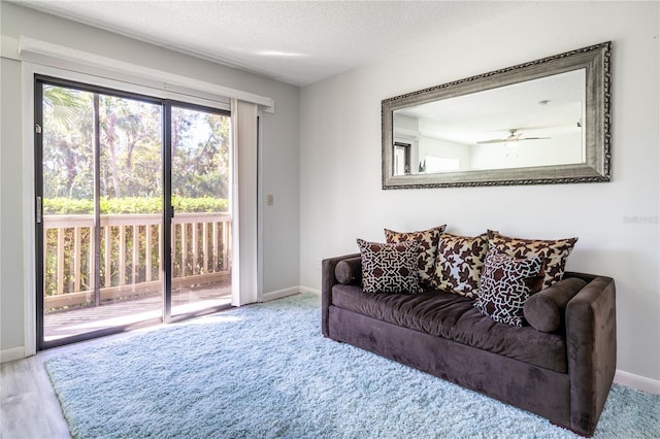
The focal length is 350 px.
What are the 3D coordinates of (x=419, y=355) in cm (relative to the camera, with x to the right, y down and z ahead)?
(57, 87, 222)

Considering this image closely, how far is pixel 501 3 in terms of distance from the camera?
8.06 ft

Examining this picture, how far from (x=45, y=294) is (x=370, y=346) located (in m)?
2.53

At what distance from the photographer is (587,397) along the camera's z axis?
1621 mm

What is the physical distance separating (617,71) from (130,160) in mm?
3671

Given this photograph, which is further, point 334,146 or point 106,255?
point 334,146

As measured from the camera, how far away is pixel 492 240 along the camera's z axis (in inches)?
97.0

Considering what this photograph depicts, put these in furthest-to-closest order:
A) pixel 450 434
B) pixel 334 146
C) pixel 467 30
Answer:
pixel 334 146 → pixel 467 30 → pixel 450 434

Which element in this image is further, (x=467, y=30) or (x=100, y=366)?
(x=467, y=30)

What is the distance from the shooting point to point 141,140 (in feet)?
10.2

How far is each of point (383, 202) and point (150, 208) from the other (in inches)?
86.5

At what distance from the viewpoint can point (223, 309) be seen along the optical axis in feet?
11.9

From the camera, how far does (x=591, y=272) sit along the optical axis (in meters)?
2.27

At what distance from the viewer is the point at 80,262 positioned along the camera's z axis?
2.86 meters

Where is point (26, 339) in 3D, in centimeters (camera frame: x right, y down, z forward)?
(-219, 86, 251)

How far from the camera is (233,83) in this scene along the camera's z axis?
3656 millimetres

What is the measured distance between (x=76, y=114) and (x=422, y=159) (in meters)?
2.89

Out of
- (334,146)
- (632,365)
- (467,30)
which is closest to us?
(632,365)

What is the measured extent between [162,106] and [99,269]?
60.8 inches

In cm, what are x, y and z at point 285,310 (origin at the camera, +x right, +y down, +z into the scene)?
(-46, 94, 357)

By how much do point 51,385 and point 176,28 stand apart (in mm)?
2673

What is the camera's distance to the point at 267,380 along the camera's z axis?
7.05 feet

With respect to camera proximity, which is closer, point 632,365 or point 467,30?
point 632,365
